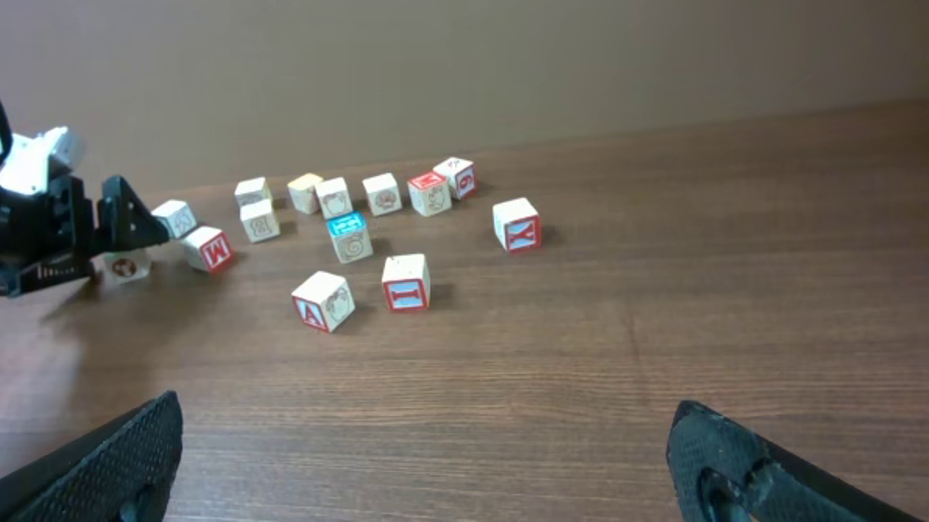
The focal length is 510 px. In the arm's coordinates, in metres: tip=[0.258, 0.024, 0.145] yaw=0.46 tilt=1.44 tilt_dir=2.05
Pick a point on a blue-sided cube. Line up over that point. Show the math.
Blue-sided cube: pixel (348, 228)
Spot straight below the gripper: below the image
Error right in the image ≈ -0.091 m
Error up in the image ≈ 0.310 m
Image right, in the arm's axes = (cos(yaw), sin(yaw)) = (cos(0.46), sin(0.46)) = (0.896, 0.444)
Image up, in the arm's axes = (-sin(yaw), cos(yaw)) = (-0.444, 0.896)
Move = error right × image right + error up × image up = -0.091 × (0.896, 0.444) + 0.310 × (-0.444, 0.896) = (-0.219, 0.237) m
New position = tip + move = (0.258, 0.024) + (-0.219, 0.237) = (0.039, 0.261) m
Length of the move = √((-0.219)² + 0.237²) = 0.323 m
Lined up already (within 0.02 m)? 0.323 ≥ 0.02, so no
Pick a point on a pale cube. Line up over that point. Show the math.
Pale cube: pixel (515, 215)
Spot straight below the gripper: below the image
Error right in the image ≈ 0.049 m
Error up in the image ≈ 0.290 m
Image right, in the arm's axes = (cos(yaw), sin(yaw)) = (cos(0.46), sin(0.46)) = (0.896, 0.444)
Image up, in the arm's axes = (-sin(yaw), cos(yaw)) = (-0.444, 0.896)
Move = error right × image right + error up × image up = 0.049 × (0.896, 0.444) + 0.290 × (-0.444, 0.896) = (-0.085, 0.282) m
New position = tip + move = (0.258, 0.024) + (-0.085, 0.282) = (0.173, 0.306) m
Length of the move = √((-0.085)² + 0.282²) = 0.295 m
Lined up already (within 0.02 m)? 0.295 ≥ 0.02, so no
